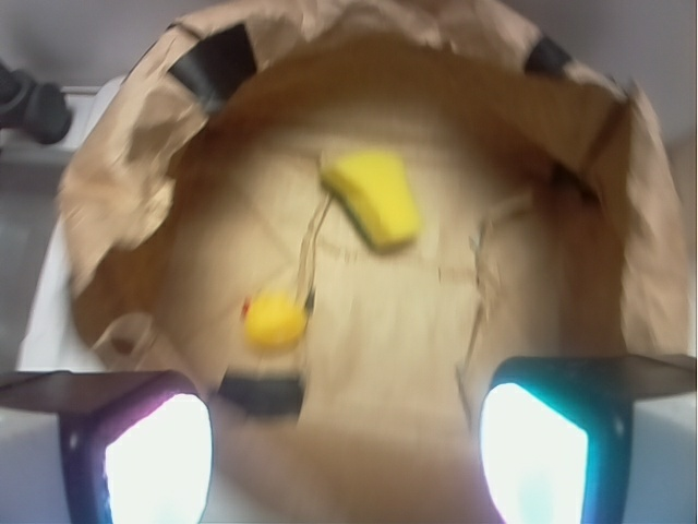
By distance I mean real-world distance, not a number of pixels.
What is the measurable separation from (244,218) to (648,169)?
0.207m

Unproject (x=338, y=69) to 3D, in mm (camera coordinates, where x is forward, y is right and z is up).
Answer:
(191, 4, 107)

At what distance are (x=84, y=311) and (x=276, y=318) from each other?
100 mm

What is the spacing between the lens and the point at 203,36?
0.141m

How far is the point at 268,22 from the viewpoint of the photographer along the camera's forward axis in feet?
0.481

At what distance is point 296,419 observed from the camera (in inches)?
8.45

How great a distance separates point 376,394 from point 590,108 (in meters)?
0.182

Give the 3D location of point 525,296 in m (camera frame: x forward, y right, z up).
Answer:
(0.231, 0.126, -0.019)

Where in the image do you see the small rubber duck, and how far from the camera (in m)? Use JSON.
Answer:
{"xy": [274, 321], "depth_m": 0.210}

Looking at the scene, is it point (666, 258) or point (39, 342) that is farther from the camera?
point (39, 342)

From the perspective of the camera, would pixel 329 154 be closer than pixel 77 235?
No

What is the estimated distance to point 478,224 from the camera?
239 millimetres

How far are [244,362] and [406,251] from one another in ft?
0.410

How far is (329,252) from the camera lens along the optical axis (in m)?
0.237

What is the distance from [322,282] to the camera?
233 mm

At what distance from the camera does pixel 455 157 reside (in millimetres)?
237

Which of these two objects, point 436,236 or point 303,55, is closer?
point 303,55

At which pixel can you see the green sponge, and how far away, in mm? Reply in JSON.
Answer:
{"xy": [373, 198], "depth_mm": 223}

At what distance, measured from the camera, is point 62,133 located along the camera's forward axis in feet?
0.926
